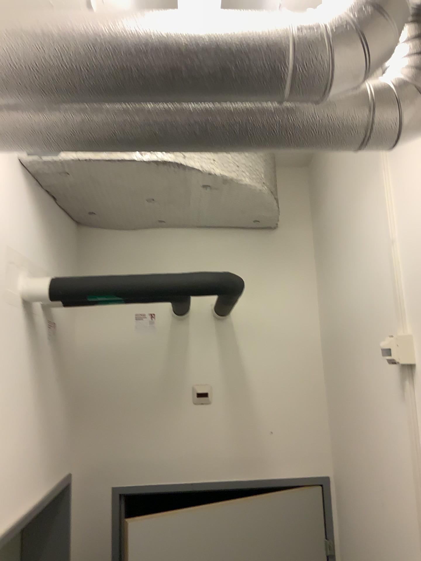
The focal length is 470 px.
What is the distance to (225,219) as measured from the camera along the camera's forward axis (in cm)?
223

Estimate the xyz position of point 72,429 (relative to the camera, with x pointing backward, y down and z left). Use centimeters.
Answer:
(-213, 71, 63)

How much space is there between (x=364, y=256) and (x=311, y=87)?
1.02 meters

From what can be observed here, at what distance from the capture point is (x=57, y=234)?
76.6 inches

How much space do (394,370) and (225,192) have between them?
92 cm

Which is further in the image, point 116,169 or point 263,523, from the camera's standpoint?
point 263,523

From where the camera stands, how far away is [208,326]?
226 cm

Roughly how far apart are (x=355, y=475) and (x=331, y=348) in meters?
0.54

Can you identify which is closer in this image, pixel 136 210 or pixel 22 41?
pixel 22 41

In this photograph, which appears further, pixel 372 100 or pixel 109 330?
pixel 109 330

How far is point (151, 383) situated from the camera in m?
2.20

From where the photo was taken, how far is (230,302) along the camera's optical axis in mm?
1653

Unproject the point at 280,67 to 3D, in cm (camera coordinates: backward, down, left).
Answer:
(-75, -33, -11)

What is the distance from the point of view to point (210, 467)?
2150 millimetres

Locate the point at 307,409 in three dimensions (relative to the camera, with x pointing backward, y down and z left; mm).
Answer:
(-2240, 649, -467)

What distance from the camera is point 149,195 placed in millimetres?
1882

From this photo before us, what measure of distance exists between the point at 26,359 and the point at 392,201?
1.28 m

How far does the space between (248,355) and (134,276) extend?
922 mm

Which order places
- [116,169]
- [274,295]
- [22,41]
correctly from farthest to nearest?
[274,295] → [116,169] → [22,41]

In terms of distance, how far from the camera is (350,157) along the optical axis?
5.91 ft

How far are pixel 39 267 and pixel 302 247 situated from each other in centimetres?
130

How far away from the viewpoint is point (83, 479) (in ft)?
6.85

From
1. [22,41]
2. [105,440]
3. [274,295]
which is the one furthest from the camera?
[274,295]
